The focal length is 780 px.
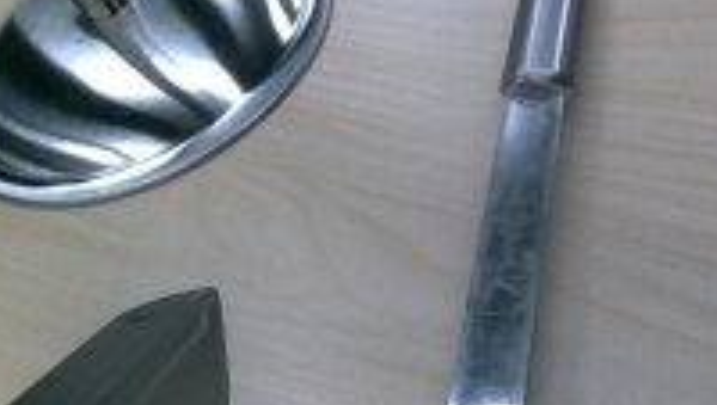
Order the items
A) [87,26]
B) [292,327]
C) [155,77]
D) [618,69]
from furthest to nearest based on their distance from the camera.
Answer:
1. [87,26]
2. [155,77]
3. [618,69]
4. [292,327]

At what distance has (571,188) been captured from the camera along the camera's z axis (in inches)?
8.13

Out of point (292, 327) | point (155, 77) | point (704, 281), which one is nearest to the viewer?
point (704, 281)

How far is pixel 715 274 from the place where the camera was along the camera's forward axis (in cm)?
17.8

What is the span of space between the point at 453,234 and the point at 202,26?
13.1cm

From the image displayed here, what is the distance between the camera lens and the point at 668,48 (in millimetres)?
227

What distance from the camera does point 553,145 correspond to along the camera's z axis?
8.30 inches

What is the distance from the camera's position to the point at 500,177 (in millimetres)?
209

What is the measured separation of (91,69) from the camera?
29.2 cm

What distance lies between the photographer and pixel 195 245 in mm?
236

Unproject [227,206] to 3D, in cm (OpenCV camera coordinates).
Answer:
(-3.8, 0.2, 24.2)

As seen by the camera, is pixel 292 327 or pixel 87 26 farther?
pixel 87 26

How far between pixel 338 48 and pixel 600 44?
87 mm

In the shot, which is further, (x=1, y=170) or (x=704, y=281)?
(x=1, y=170)

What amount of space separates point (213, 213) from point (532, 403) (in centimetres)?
11.5

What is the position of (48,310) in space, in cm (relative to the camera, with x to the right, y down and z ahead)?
(-8.8, 3.2, 24.0)

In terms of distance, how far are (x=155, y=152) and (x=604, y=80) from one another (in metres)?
0.14

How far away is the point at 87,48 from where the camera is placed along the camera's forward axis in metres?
0.30

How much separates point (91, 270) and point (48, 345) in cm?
2.5

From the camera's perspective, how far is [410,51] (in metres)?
0.26

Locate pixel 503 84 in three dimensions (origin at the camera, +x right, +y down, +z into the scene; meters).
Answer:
(0.043, -0.034, 0.228)

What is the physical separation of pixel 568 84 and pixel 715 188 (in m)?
0.05

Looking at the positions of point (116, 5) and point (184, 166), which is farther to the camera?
point (116, 5)
